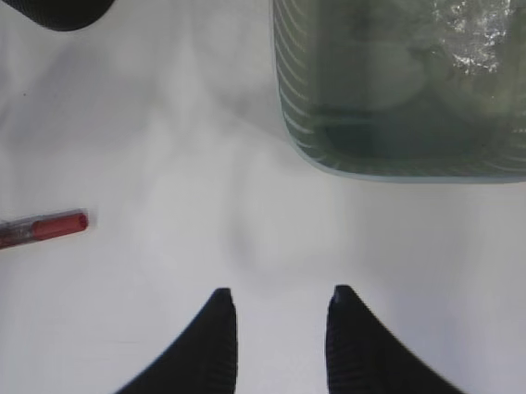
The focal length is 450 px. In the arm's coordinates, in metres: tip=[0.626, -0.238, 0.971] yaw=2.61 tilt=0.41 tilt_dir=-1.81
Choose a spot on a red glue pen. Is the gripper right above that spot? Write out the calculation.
Red glue pen: pixel (41, 228)
Going straight down, the gripper lands at: (307, 233)
Error right in the image ~ -0.177 m
Error up in the image ~ 0.003 m
Image right, in the arm's axes = (cos(yaw), sin(yaw)) = (cos(2.61), sin(2.61)) = (-0.862, 0.507)
Image up, in the arm's axes = (-sin(yaw), cos(yaw)) = (-0.507, -0.862)
Move = error right * image right + error up * image up = -0.177 * (-0.862, 0.507) + 0.003 * (-0.507, -0.862) = (0.151, -0.092) m
New position = tip + move = (0.626, -0.238) + (0.151, -0.092) = (0.777, -0.330) m
Length of the move = sqrt(0.151**2 + (-0.092)**2) = 0.177 m
Lined up (within 0.02 m)? 0.177 >= 0.02, so no
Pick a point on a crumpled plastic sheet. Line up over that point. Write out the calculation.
Crumpled plastic sheet: pixel (473, 35)
Going straight down, the gripper lands at: (307, 233)
Error right in the image ~ 0.102 m
Error up in the image ~ 0.123 m
Image right, in the arm's axes = (cos(yaw), sin(yaw)) = (cos(2.61), sin(2.61)) = (-0.862, 0.507)
Image up, in the arm's axes = (-sin(yaw), cos(yaw)) = (-0.507, -0.862)
Move = error right * image right + error up * image up = 0.102 * (-0.862, 0.507) + 0.123 * (-0.507, -0.862) = (-0.150, -0.054) m
New position = tip + move = (0.626, -0.238) + (-0.150, -0.054) = (0.476, -0.292) m
Length of the move = sqrt((-0.150)**2 + (-0.054)**2) = 0.159 m
Lined up before the move (within 0.02 m)? 0.159 >= 0.02, so no
